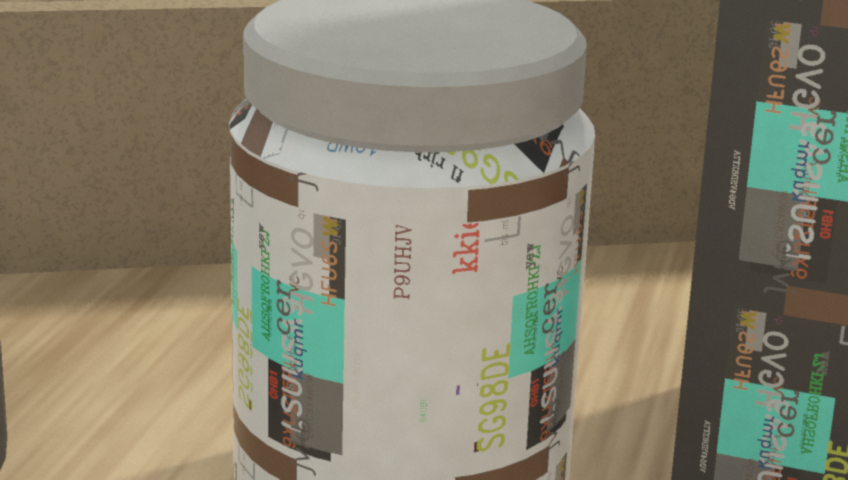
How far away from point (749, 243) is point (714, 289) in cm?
1.3

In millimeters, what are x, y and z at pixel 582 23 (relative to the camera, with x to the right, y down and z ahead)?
(45, -61, 478)

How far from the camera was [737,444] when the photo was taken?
1.183ft

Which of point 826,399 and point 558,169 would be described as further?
point 826,399

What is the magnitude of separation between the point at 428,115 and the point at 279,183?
0.03 metres

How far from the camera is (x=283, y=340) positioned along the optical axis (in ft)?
1.07

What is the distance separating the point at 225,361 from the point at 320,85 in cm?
14.1

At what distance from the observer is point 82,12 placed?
44.9 cm

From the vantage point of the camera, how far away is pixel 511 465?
0.33 meters

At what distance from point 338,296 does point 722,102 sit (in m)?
0.09

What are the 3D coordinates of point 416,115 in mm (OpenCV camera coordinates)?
(-1, -22, 301)

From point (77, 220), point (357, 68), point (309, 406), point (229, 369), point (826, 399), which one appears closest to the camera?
point (357, 68)

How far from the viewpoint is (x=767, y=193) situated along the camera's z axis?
0.34 meters

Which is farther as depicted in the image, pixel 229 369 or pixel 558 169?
pixel 229 369

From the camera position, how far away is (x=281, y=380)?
32.9cm

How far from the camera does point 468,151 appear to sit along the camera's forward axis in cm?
30.8

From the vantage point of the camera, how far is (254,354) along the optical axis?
0.33m
